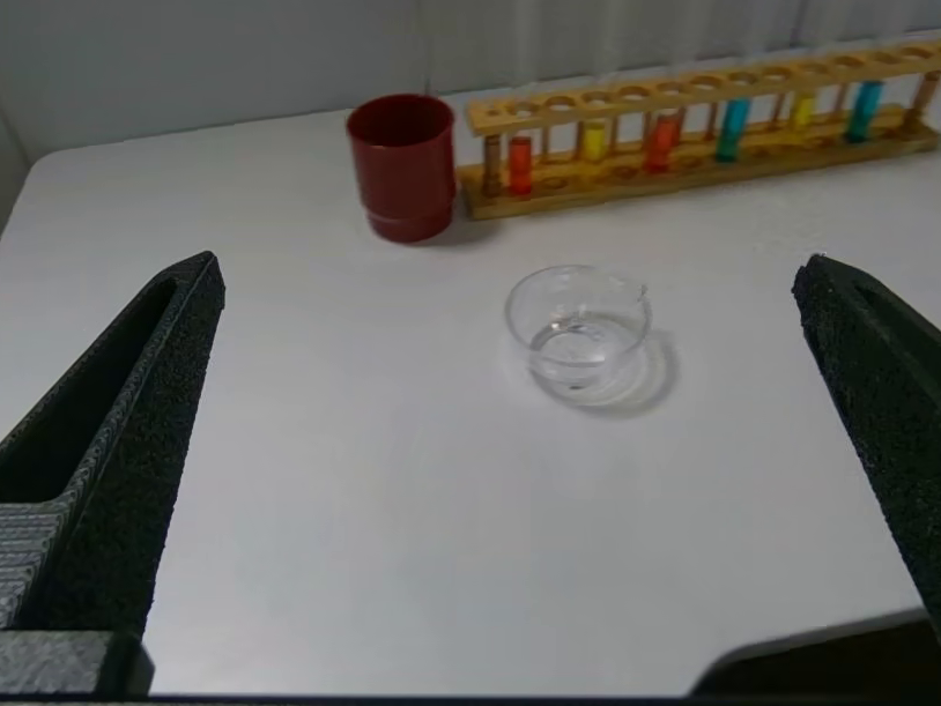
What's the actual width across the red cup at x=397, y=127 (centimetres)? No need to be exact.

Something like 7cm.

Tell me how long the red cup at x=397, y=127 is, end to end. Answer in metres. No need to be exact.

Estimated 0.11m.

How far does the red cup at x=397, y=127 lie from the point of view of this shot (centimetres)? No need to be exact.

Roughly 59cm from the viewpoint.

